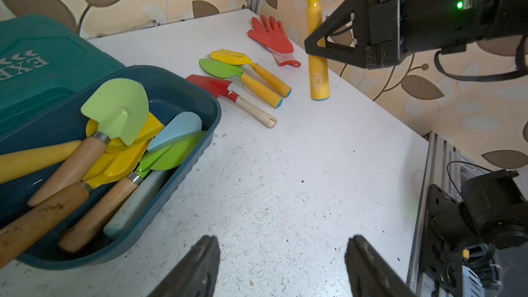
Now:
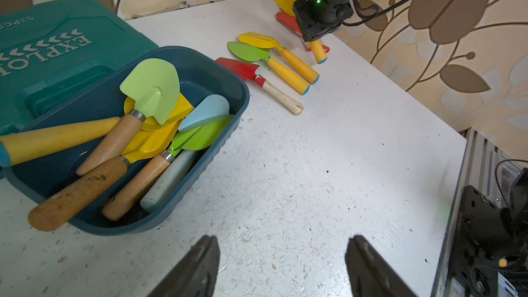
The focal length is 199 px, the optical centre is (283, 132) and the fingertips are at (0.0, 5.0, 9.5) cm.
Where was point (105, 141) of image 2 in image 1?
[63, 167]
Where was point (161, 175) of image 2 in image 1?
[128, 198]
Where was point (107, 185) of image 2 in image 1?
[64, 215]
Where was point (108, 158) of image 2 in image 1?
[66, 185]
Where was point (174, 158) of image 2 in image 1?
[142, 180]
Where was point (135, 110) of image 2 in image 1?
[98, 132]
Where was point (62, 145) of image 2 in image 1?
[11, 174]
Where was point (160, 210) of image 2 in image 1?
[126, 235]
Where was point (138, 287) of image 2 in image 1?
out of view
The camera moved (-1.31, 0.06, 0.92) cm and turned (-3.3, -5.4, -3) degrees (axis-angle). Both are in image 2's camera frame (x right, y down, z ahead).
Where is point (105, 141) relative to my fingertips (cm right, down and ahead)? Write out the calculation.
Match in image 1: (63, 167)
Lens distortion: small
Without the rotation = (63, 167) rotated by (3.3, 5.4, 3) degrees = (101, 143)
Shift in x = 101 - 105 = -4 px, too small to triangulate
Depth ≈ 22.9 cm
Right of the camera ≈ -20.6 cm
Down from the camera ≈ 0.9 cm
Offset = (right, down, depth) - fingertips = (-20.6, 0.9, 22.9) - (0.0, 5.0, 9.5) = (-20.6, -4.1, 13.4) cm
Between the fingers? no
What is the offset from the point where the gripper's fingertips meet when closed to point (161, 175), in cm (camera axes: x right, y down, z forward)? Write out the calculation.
Match in image 1: (128, 198)
Lens distortion: small
Without the rotation = (128, 198) rotated by (3.3, 5.4, 3) degrees = (156, 175)
Shift in x = 156 - 161 = -5 px, too small to triangulate
Depth ≈ 23.7 cm
Right of the camera ≈ -14.6 cm
Down from the camera ≈ 4.7 cm
Offset = (right, down, depth) - fingertips = (-14.6, 4.7, 23.7) - (0.0, 5.0, 9.5) = (-14.6, -0.3, 14.2) cm
Between the fingers? no
